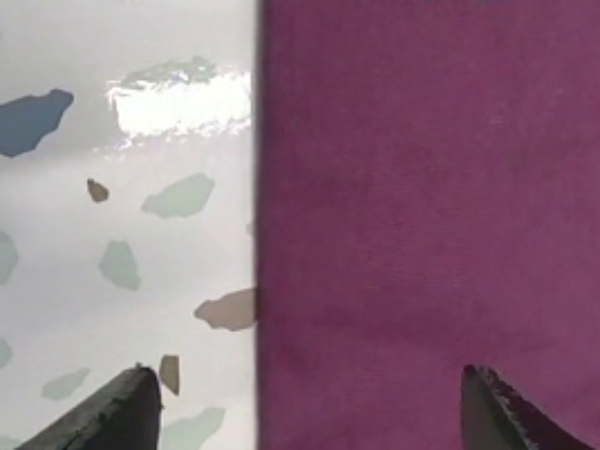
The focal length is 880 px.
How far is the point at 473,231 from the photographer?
0.251m

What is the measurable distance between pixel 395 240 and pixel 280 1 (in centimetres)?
7.6

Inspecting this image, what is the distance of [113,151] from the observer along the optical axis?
0.181m

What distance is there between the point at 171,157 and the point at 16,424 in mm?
67

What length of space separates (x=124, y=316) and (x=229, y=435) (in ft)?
0.171

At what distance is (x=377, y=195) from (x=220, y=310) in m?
0.049

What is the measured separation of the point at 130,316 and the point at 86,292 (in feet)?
0.044

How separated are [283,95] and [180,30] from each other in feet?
0.096

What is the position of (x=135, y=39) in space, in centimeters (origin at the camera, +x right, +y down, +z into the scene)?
(-3.2, -3.7, 17.4)

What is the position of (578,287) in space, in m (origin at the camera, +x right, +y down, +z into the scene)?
(0.095, 0.021, 0.292)

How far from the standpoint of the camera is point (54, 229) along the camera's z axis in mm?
181

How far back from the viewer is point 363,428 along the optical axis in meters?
0.257

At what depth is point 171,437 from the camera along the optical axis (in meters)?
0.221

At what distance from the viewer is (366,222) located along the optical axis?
226 millimetres

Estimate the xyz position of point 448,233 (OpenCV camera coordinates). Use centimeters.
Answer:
(4.2, 0.3, 24.5)

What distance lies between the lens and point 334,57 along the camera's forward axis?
20.0 cm

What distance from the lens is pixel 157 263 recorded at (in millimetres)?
198

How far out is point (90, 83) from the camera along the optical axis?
6.81 inches

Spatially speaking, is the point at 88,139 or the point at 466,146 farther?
the point at 466,146
